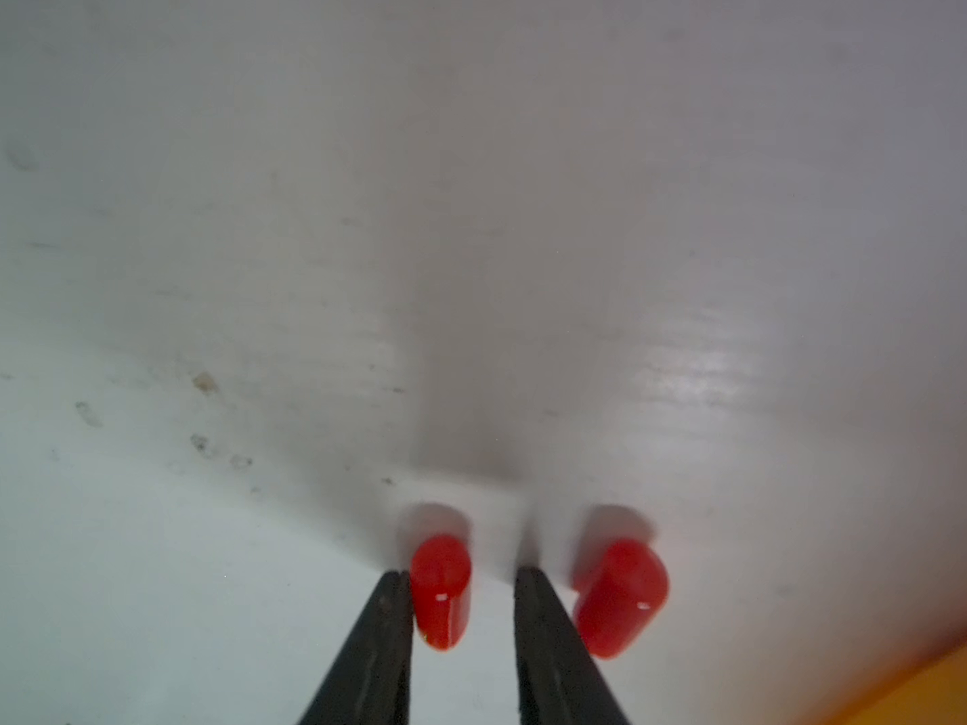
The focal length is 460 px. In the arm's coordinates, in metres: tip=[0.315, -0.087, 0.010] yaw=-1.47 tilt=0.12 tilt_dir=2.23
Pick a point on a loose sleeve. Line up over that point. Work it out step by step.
Loose sleeve: at (441, 591)
Spot straight below the gripper: (466, 591)
Error right in the picture ≈ -0.004 m
Error up in the picture ≈ 0.007 m
Picture right, in the arm's axes = (cos(yaw), sin(yaw)) = (cos(-1.47), sin(-1.47)) = (0.101, -0.995)
Picture up, in the arm's axes = (-sin(yaw), cos(yaw)) = (0.995, 0.101)
Move = error right * picture right + error up * picture up = -0.004 * (0.101, -0.995) + 0.007 * (0.995, 0.101) = (0.007, 0.005) m
Goal = tip + move = (0.315, -0.087) + (0.007, 0.005) = (0.322, -0.082) m
Length of the move = sqrt(0.007^2 + 0.005^2) = 0.009 m
Lined up before moving (within 0.02 m)? 0.009 < 0.02, so yes
